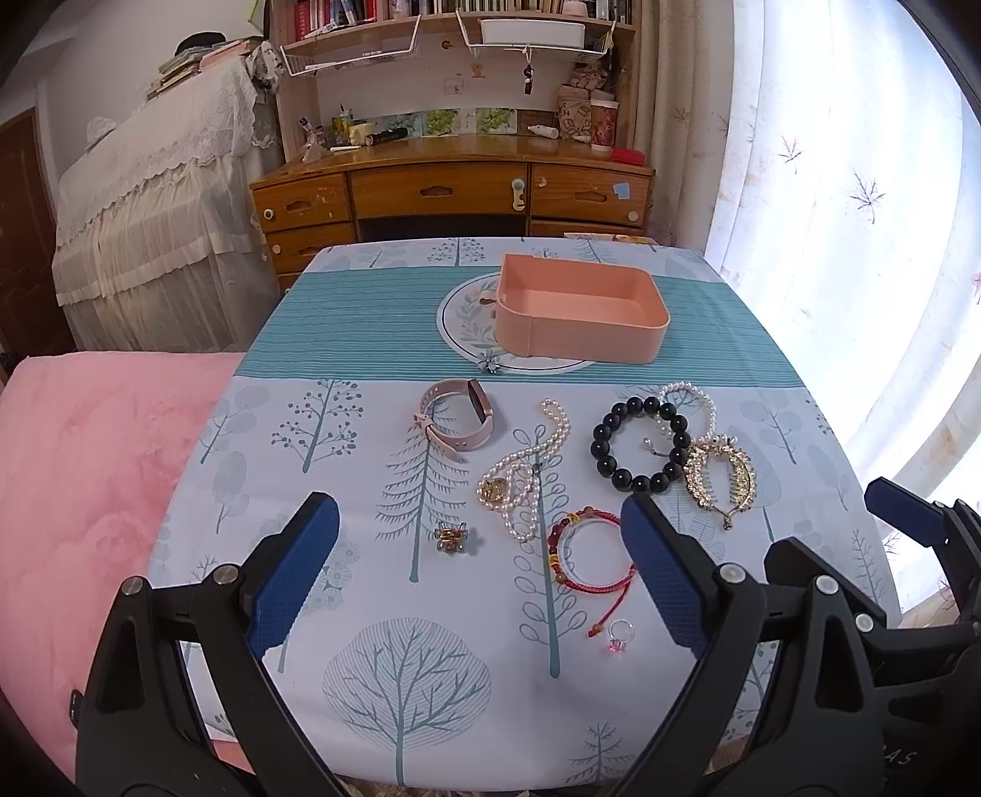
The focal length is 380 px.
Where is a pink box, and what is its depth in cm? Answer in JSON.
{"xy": [577, 325], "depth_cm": 33.9}
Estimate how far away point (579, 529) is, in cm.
24.2
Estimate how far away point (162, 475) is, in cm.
40.4
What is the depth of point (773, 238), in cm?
44.8
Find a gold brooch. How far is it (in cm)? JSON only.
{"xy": [720, 446], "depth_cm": 26.6}
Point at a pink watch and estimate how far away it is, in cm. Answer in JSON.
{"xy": [441, 438], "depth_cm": 28.6}
